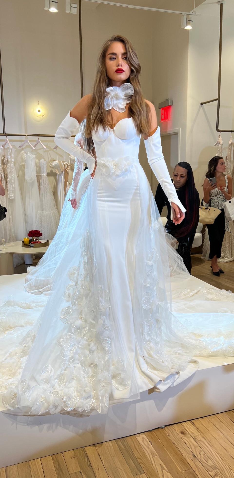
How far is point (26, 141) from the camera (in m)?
5.391
